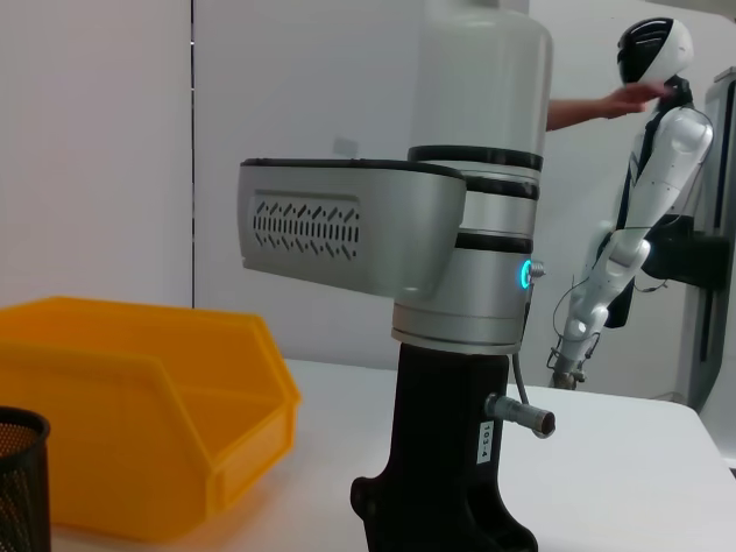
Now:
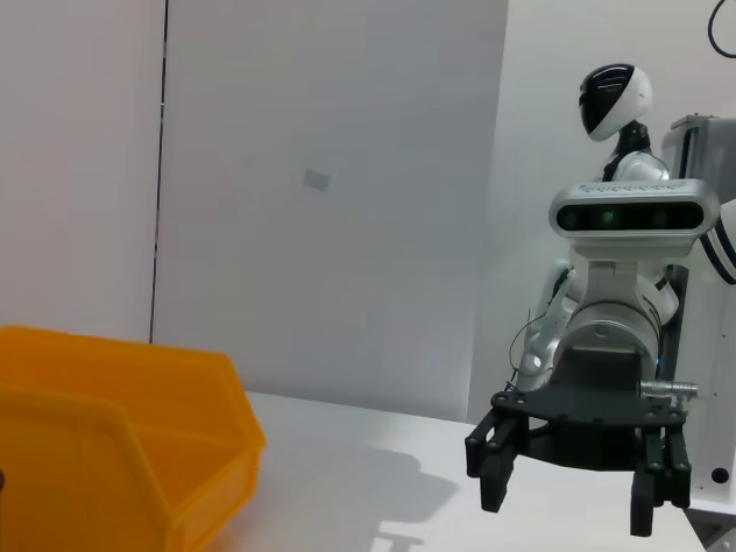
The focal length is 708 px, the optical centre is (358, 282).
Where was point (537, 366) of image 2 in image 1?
[582, 331]
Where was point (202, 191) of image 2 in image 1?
[234, 165]
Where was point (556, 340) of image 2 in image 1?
[601, 305]
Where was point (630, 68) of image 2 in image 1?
[669, 21]
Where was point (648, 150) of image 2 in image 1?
[690, 105]
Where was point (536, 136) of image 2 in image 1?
[574, 98]
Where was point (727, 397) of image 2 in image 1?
out of view
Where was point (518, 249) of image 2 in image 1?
[560, 215]
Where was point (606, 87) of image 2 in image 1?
[644, 43]
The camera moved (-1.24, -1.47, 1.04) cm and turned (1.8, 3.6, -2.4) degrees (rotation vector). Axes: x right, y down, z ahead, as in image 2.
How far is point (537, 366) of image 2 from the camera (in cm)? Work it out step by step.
Same point in image 1: (582, 331)
Lens distortion: small
With the camera's turn undone = (582, 331) rotated by (-1.8, -3.6, 2.4) degrees = (532, 361)
Disparity in x = 532 - 537 = -5 px, too small to triangulate
Estimated depth ≈ 193.2 cm
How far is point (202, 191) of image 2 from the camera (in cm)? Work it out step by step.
Same point in image 1: (234, 165)
Lens distortion: small
With the camera's turn undone = (234, 165) rotated by (-1.8, -3.6, 2.4) degrees = (193, 180)
Disparity in y = 180 - 191 = -11 px
Pixels from centre = 180 - 282 = -102 px
Depth = (focal length * move down - pixels from centre * move ahead) / disparity = (708 * (-1.47) - (-102) * 1.04) / (-11) = (-1040.76 - (-106.08)) / (-11) = -934.68 / (-11) = 85.0 cm
